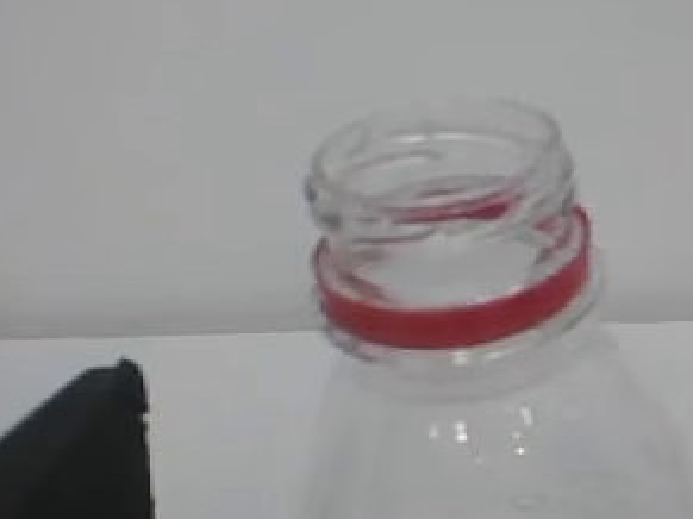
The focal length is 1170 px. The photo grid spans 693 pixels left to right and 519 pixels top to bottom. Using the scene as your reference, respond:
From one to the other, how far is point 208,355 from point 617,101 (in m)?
0.200

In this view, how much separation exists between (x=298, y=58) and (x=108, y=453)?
0.359m

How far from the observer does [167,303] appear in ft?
1.749

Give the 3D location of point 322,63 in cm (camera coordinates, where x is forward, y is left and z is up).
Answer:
(45.6, 0.9, 7.7)

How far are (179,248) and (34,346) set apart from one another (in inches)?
3.09

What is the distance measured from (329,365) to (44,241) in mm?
143

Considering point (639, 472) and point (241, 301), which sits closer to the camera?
point (639, 472)

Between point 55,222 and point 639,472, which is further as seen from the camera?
point 55,222

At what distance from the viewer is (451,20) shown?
17.12 inches

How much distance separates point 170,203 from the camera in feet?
1.658

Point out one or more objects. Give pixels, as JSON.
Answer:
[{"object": "water bottle", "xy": [467, 424]}]

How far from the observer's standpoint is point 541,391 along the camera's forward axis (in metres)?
0.438

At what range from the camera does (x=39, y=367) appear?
0.519 meters

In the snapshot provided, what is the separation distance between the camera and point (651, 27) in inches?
16.51

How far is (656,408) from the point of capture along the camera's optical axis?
0.417 metres

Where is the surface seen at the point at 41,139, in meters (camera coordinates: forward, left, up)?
(0.501, 0.126, 0.051)

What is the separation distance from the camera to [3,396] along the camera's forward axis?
50.6cm
